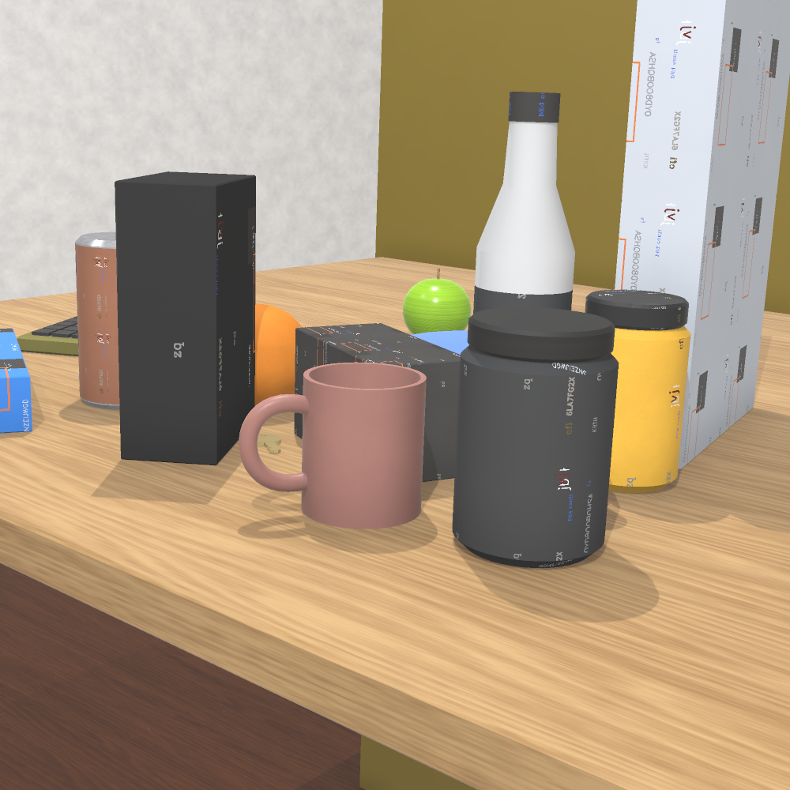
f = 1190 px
What's the depth to the box at pixel x=185, y=314?

28.2 inches

What's the distance between the point at x=370, y=721 and the point at x=507, y=401?

6.6 inches

In this picture, how far from the camera is the jar at pixel x=534, y=435?

22.4 inches

